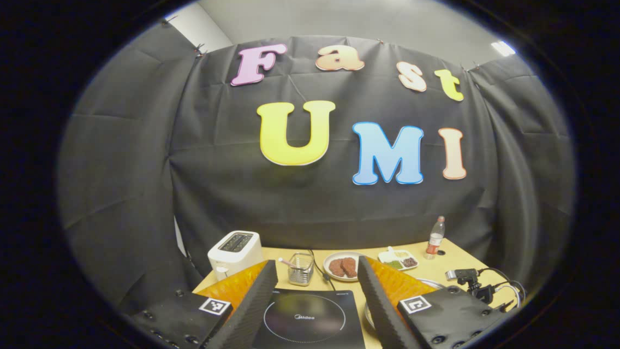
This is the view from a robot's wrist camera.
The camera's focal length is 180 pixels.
The depth at the bottle at (436, 236) is 588 mm.
In the depth comparison of the white toaster at (236, 252) and the spot at (260, 185), the closer one is the white toaster at (236, 252).
Going straight from the bottle at (436, 236) to the small divided dish at (399, 259) covers 213 mm.
The small divided dish at (399, 259) lies at roughly 637 mm from the camera.
